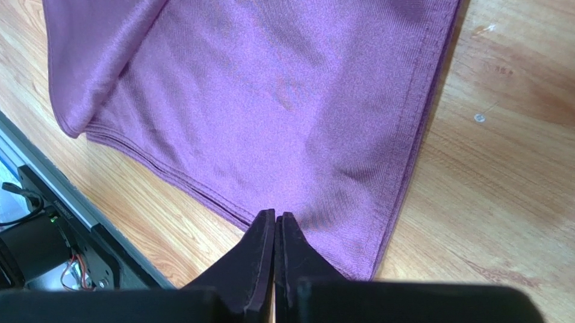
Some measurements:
depth at the point at column 43, row 86 - 13 inches
the point at column 31, row 272 distance from lens - 15 inches
depth at the point at column 161, row 189 - 11 inches
relative depth the point at column 247, row 215 wrt the point at column 548, row 80 - 4 inches
the point at column 357, row 58 camera range - 6 inches
the point at column 363, row 44 depth (from camera) - 6 inches
d(the point at column 43, row 86, the point at column 363, row 44) - 13 inches
